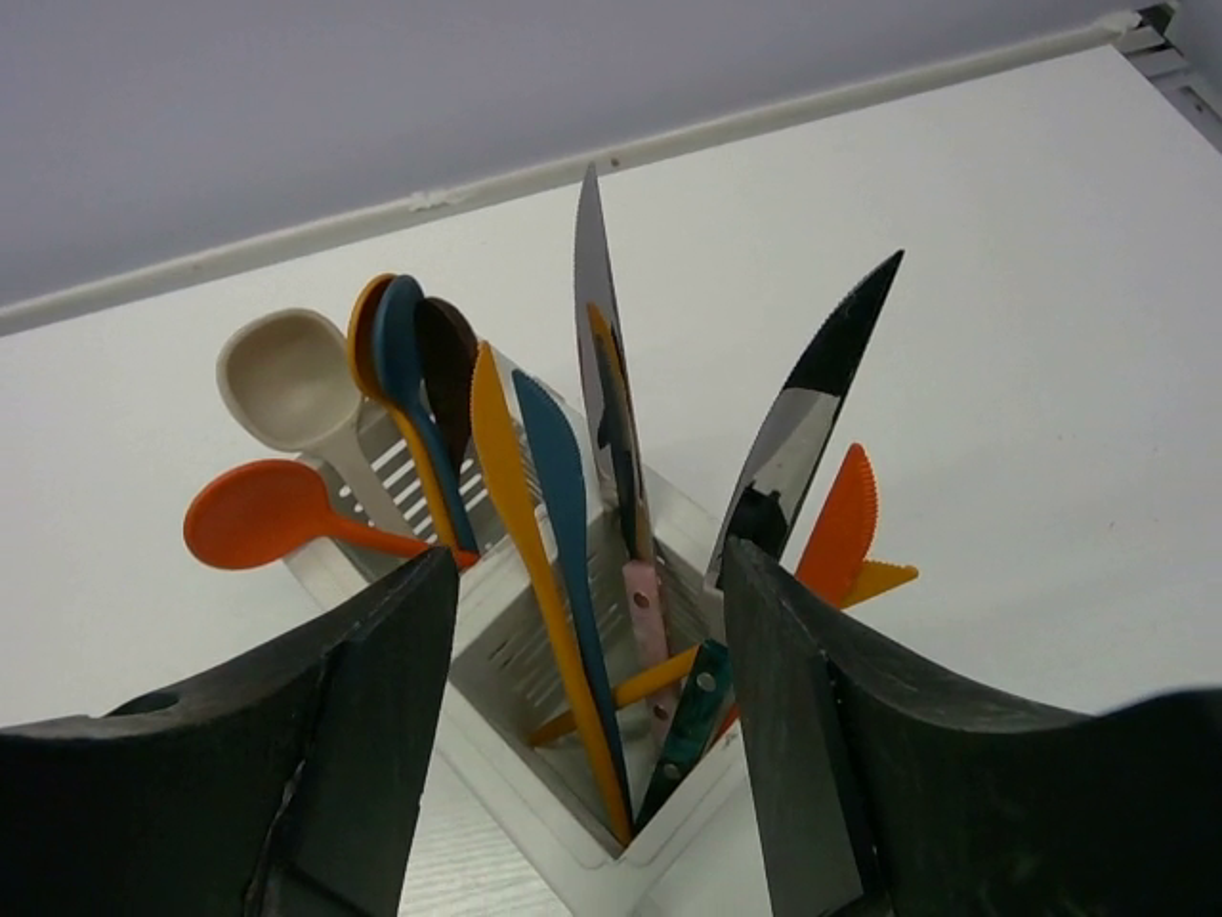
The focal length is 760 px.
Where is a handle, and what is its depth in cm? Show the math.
Pixel: (340, 453)
Edges: (333, 436), (384, 528)
Size in pixels = sqrt((384 - 333)^2 + (528 - 436)^2) = 105 px
Real size ≈ 3.8 cm
Distance = focal length * real size / size in pixels = 760 * 3.8 / 105 = 27.5 cm
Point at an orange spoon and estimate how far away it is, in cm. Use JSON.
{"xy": [264, 507], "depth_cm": 23.0}
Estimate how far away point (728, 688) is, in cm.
21.8
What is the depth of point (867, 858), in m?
0.066
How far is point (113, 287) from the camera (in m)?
0.558
